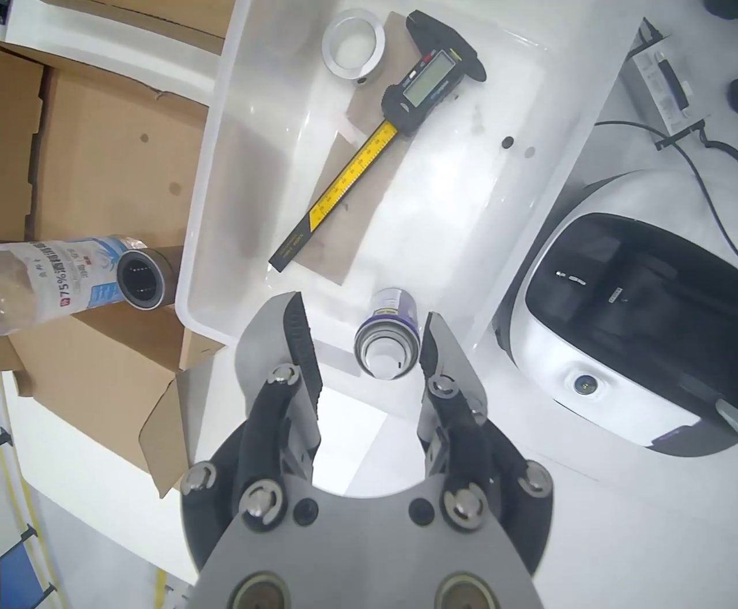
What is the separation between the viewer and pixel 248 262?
264mm

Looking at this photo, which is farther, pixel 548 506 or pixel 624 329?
pixel 624 329

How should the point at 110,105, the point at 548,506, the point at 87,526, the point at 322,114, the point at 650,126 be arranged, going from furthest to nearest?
the point at 87,526
the point at 650,126
the point at 110,105
the point at 322,114
the point at 548,506

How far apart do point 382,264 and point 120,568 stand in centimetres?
364.2

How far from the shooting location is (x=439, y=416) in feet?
0.272

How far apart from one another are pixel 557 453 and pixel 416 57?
1302mm

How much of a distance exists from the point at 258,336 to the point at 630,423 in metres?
0.886

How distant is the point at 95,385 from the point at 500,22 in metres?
0.540

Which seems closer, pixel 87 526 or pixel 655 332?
pixel 655 332

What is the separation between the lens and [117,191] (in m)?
0.277

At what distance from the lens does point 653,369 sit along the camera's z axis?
1.967 feet

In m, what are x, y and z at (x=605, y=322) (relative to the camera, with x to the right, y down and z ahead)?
(0.598, 0.012, 0.659)

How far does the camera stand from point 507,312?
2.562 ft

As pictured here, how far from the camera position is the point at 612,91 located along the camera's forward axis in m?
0.710

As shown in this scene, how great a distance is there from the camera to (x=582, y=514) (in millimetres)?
1083

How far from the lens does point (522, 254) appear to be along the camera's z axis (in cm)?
14.8

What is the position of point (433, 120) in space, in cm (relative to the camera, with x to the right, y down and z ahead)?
(5.6, -15.8, 21.6)

